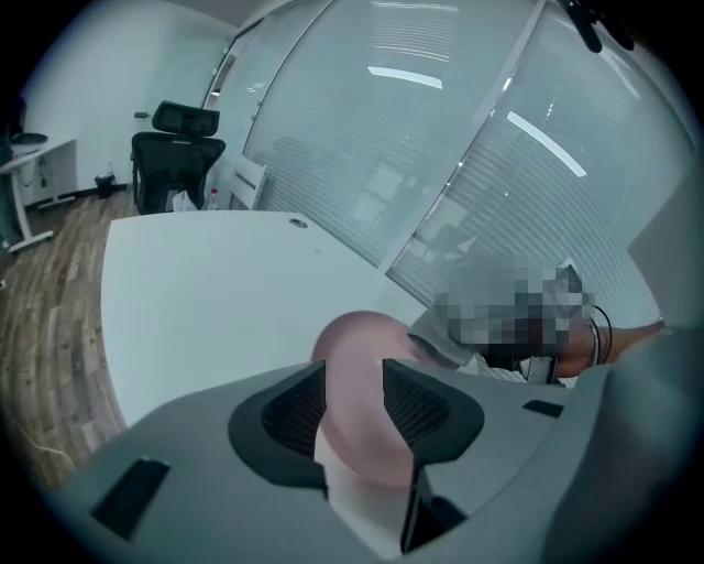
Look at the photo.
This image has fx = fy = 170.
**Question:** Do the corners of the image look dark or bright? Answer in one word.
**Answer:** Dark

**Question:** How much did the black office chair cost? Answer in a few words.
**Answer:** Can't tell from the photo.

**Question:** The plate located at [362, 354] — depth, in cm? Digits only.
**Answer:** 25

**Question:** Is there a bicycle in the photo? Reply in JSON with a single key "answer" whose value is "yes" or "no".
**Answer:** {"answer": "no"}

